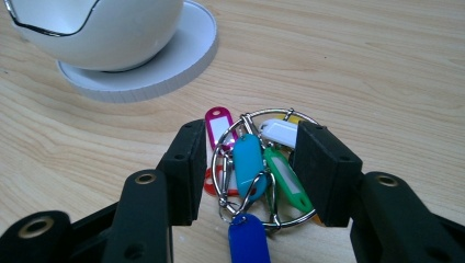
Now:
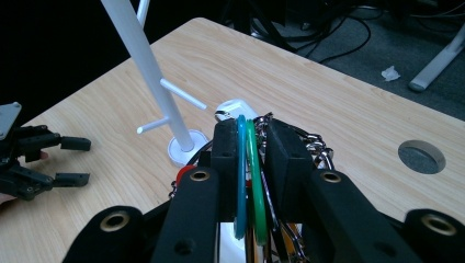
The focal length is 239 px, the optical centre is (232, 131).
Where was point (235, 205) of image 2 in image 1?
on the gripper
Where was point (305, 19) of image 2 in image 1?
out of view
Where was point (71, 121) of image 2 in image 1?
out of view
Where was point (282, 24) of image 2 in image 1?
out of view
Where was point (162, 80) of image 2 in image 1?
out of view
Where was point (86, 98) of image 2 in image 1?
out of view
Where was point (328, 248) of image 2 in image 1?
on the gripper
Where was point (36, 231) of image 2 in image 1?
out of view
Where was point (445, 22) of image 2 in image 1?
out of view
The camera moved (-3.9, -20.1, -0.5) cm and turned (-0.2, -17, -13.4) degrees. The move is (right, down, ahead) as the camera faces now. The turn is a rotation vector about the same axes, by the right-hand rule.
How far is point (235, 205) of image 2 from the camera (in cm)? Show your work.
In image 1: it moves with the camera, so can't triangulate
Estimated depth ≈ 8.1 cm
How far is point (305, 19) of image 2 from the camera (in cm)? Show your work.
In image 1: out of view, so can't triangulate
Estimated depth ≈ 150.1 cm
